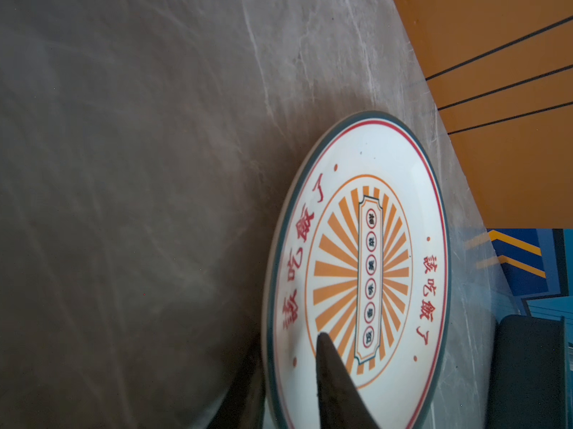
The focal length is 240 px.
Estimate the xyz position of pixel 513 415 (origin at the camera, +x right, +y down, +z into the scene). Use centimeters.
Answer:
(29.2, 24.2, 30.6)

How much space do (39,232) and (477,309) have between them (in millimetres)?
416

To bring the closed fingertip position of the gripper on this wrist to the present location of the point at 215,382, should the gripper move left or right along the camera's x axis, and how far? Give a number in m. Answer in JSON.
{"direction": "left", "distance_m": 0.027}

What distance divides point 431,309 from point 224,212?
0.537ft

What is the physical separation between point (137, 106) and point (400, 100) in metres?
0.185

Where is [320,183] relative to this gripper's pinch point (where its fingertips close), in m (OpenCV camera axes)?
(0.014, -0.062, 0.012)

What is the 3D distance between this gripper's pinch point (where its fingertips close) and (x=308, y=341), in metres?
0.012

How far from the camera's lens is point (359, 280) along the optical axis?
0.131m

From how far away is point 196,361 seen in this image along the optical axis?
0.083 meters

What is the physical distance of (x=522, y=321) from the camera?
35.9 cm

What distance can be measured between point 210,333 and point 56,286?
0.149 ft

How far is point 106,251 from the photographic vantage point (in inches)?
2.70

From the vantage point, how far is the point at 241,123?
0.315 ft

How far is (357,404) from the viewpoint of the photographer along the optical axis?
2.43 inches

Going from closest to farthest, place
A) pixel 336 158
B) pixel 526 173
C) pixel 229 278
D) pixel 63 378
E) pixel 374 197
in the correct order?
1. pixel 63 378
2. pixel 229 278
3. pixel 336 158
4. pixel 374 197
5. pixel 526 173

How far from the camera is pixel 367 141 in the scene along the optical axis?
12.6 cm

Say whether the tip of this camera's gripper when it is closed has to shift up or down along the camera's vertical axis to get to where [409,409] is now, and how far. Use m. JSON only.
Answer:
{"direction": "down", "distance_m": 0.062}

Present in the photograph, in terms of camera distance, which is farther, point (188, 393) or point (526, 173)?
point (526, 173)

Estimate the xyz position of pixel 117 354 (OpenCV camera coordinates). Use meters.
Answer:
(-0.048, 0.037, 0.070)

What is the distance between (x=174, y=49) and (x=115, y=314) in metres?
0.080

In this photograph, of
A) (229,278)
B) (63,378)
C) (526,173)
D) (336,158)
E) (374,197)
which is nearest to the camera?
(63,378)

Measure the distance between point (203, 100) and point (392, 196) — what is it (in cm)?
11.8

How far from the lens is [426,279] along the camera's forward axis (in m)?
0.171

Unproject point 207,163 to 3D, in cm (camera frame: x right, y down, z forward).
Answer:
(-2.8, -1.7, 8.7)

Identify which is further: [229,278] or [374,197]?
[374,197]

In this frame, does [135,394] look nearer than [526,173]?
Yes

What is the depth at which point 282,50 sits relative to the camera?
11.0 centimetres
